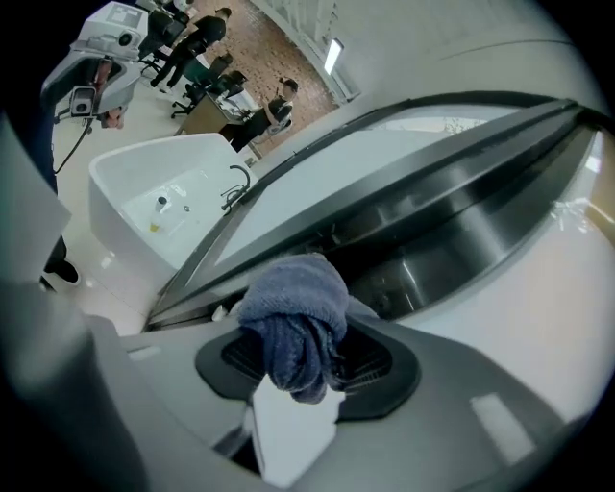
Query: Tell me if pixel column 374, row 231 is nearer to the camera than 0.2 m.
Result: yep
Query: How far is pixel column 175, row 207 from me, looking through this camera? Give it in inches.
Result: around 38.0 in
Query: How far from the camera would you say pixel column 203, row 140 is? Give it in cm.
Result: around 105.1 cm
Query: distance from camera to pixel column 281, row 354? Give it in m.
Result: around 0.073 m
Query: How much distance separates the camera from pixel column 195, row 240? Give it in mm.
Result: around 705 mm
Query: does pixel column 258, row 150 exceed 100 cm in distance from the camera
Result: yep
